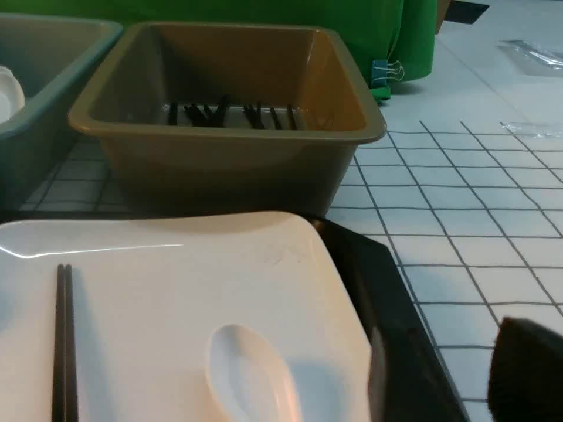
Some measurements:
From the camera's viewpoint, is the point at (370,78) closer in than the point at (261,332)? Nope
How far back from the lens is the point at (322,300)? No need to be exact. 13 inches
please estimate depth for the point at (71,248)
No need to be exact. 14 inches
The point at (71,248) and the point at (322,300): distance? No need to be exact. 7 inches
